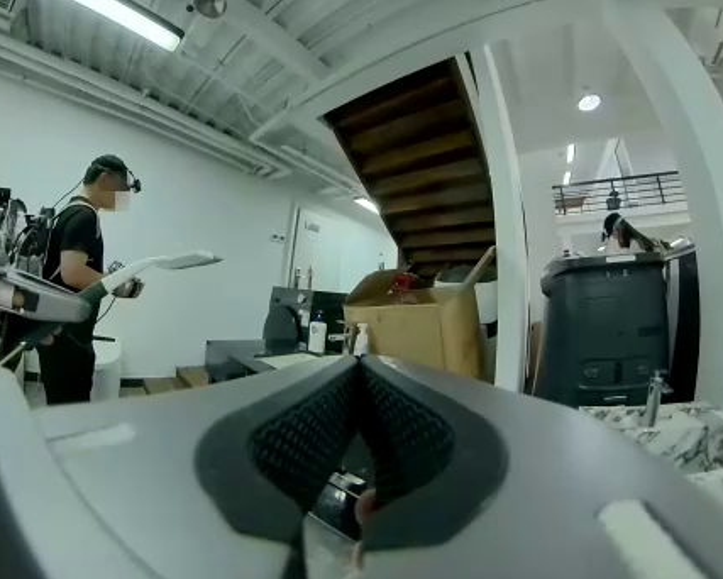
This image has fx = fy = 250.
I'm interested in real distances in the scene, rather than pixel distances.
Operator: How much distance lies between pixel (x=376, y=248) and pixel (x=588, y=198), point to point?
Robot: roughly 513.3 centimeters
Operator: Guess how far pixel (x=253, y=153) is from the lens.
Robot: roughly 236.3 centimeters
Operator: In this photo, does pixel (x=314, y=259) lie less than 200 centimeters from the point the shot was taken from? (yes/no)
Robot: no
